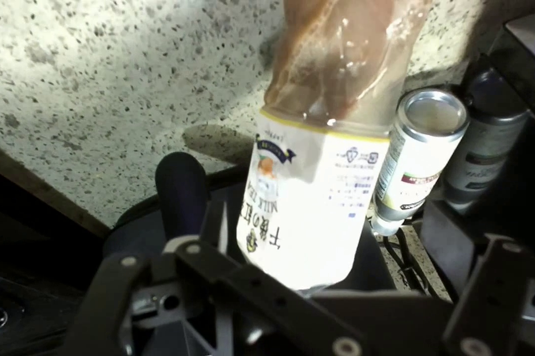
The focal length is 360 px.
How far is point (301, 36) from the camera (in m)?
0.168
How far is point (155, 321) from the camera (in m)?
0.113
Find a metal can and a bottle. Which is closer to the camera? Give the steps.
Metal can: at (431, 122), depth ≈ 28.0 cm
Bottle: at (346, 46), depth ≈ 16.3 cm
Comparison: 16.3 < 28.0
Closer to the camera: bottle
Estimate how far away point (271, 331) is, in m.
0.079
